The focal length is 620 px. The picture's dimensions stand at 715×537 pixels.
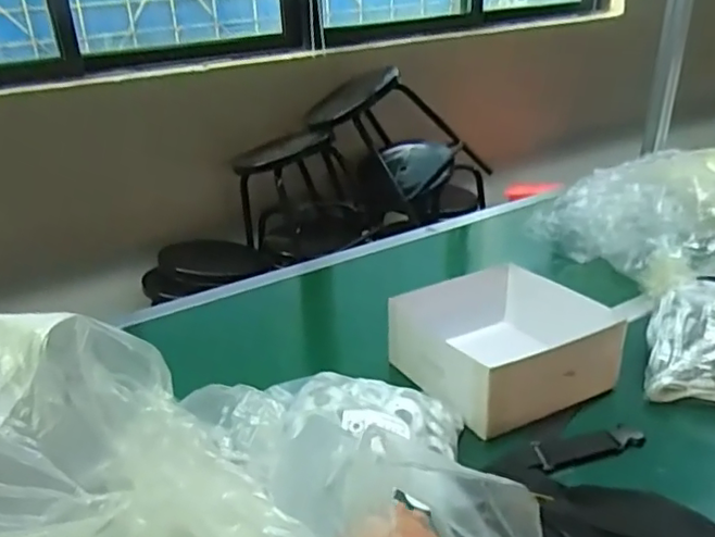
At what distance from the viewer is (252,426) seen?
0.571 metres

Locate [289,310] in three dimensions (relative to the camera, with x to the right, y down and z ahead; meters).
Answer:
(-0.126, 0.078, 1.120)

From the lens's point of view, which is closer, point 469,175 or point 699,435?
point 699,435

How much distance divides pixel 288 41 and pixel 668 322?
1.628 m

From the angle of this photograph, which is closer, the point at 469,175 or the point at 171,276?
the point at 171,276

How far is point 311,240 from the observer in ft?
7.299

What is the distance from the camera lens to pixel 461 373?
705 millimetres

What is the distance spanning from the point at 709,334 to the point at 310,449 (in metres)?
0.501

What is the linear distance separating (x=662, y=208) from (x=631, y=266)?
133 millimetres

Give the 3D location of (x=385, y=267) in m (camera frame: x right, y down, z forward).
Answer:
(0.051, 0.002, 1.227)

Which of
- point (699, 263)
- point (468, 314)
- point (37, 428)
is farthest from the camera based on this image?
point (699, 263)

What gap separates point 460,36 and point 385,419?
2219 millimetres

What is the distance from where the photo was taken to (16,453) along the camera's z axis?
0.493 meters

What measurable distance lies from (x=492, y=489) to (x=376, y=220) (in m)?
1.789

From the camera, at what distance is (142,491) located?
0.490m

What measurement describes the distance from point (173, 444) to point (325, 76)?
6.348 ft

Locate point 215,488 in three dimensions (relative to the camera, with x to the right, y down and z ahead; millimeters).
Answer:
(-114, 176, 476)

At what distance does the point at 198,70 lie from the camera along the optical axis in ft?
6.273

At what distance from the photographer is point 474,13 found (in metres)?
2.610

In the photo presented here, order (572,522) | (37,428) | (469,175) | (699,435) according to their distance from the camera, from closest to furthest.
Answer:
(37,428) < (572,522) < (699,435) < (469,175)

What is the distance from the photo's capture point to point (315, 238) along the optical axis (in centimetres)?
222.3

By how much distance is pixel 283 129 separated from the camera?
224.9 cm

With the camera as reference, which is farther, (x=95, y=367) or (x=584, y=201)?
(x=584, y=201)
